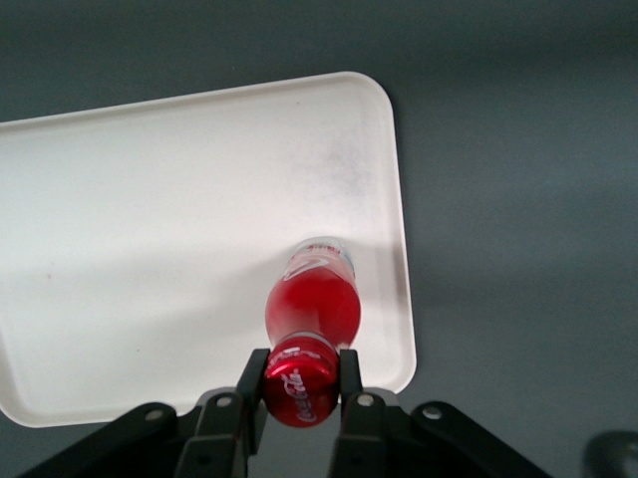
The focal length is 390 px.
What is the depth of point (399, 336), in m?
0.325
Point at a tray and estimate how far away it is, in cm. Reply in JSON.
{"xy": [154, 216], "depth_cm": 31.8}
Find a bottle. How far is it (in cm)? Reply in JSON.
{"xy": [313, 306], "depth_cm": 17.9}
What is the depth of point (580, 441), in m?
0.338
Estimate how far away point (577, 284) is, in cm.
31.4
